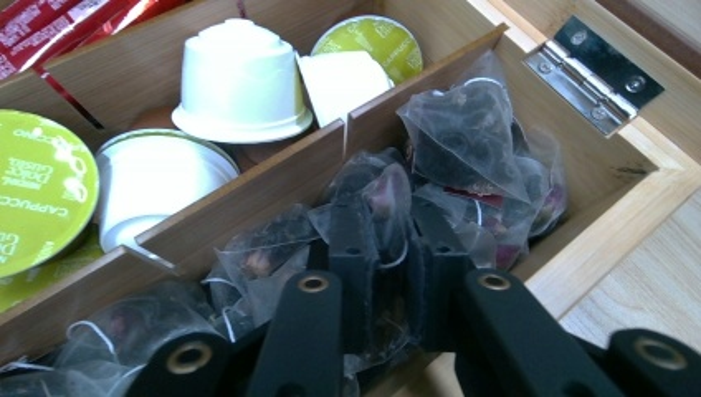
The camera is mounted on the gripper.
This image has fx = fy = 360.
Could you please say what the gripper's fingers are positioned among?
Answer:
Translucent mesh bags
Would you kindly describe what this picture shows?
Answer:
A black gripper reaches into a divided wooden box holding translucent mesh bags, white and green capsules, and some red packets.
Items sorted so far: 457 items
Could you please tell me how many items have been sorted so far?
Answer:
So far, 457 items have been sorted.
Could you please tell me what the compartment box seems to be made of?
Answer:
Wood
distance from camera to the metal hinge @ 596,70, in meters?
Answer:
0.121 m
